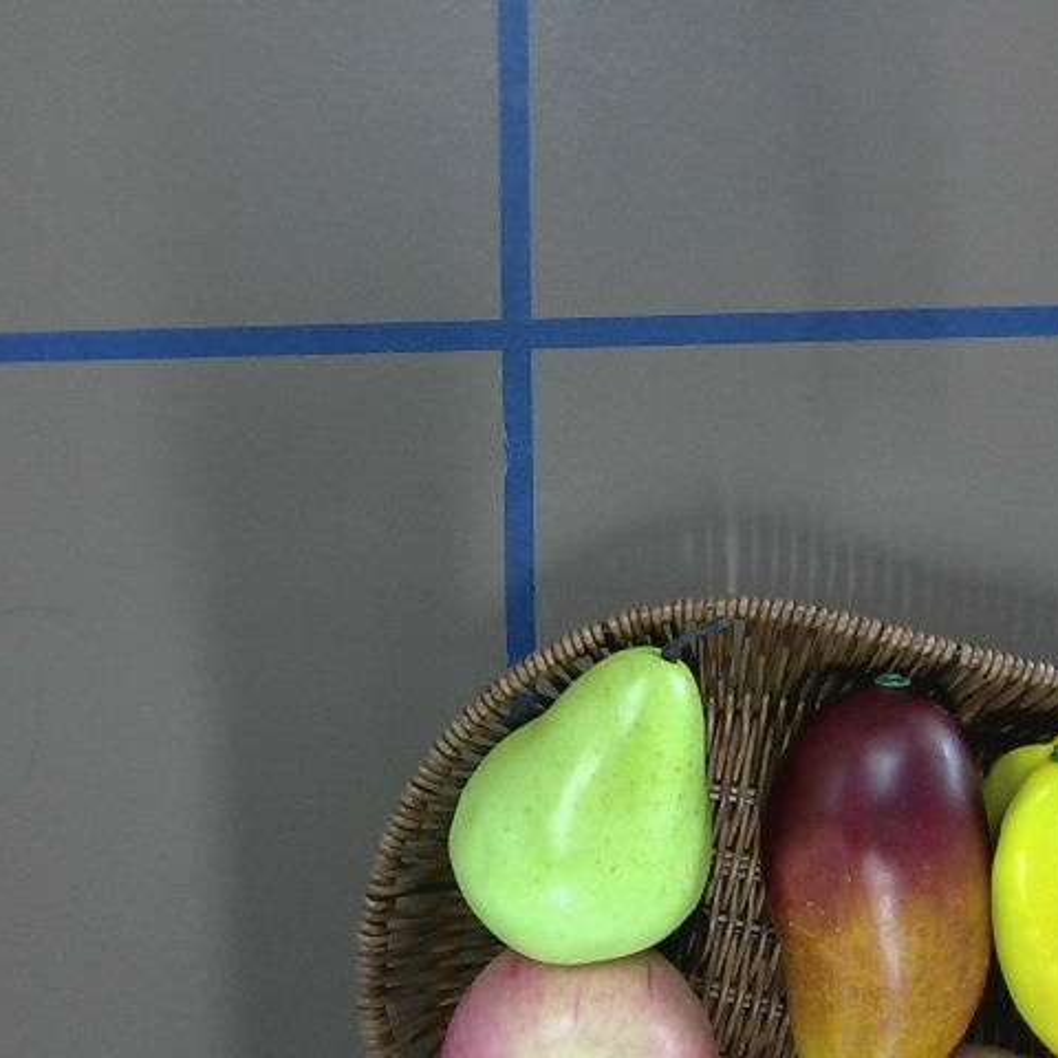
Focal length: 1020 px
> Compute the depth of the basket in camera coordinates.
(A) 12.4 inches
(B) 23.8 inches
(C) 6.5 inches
(A)
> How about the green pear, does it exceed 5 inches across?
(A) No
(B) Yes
(A)
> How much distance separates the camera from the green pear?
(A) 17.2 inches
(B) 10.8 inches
(B)
